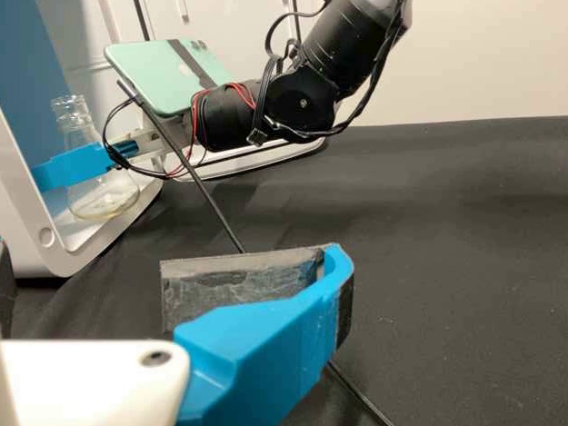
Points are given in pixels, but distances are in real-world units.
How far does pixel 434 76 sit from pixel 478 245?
1.296 feet

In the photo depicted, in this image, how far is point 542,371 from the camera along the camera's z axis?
0.817 feet

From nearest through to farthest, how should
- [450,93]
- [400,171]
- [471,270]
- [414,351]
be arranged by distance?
[414,351]
[471,270]
[400,171]
[450,93]

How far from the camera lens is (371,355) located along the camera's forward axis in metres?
0.277

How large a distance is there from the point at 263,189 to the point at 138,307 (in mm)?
252

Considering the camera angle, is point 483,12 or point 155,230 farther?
point 483,12

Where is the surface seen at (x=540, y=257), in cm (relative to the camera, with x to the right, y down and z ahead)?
(21.2, 3.7, 34.4)

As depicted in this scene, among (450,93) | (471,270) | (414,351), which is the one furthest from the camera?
(450,93)

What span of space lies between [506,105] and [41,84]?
664 mm

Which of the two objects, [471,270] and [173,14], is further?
[173,14]

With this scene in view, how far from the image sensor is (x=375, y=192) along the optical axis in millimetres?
503

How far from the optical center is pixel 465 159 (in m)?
0.548

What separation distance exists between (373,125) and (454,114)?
132mm

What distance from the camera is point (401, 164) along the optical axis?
566 millimetres

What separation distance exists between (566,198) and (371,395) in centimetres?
31.6

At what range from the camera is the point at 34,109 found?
489mm

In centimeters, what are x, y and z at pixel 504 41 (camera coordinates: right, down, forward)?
(32.8, -25.5, 61.8)

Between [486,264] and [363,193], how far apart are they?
18.5 centimetres

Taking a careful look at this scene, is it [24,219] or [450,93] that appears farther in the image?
[450,93]

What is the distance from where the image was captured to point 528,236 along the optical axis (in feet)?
1.222

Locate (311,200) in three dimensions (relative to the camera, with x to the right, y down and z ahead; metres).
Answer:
(0.034, -0.016, 0.510)

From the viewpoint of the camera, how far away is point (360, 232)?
0.424m

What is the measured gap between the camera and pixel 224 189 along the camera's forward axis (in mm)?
584
